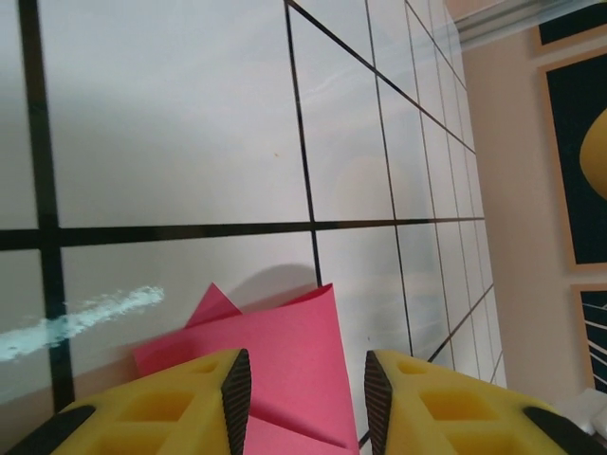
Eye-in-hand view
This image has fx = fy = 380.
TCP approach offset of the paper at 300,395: 2.4 cm.
